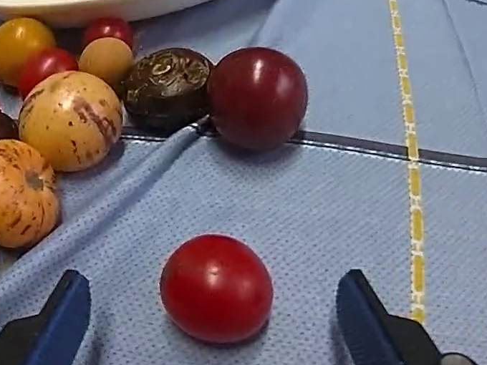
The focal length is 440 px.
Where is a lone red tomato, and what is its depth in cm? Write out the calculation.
Pixel: (216, 288)
Opposite edges: (160, 290), (273, 290)
Apparent size = 273 - 160 = 113 px
Physical size: about 3.2 cm
Depth = focal length * physical size / apparent size = 440 * 3.2 / 113 = 12.5 cm
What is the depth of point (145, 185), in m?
0.173
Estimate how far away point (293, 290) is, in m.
0.141
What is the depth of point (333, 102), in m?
0.198
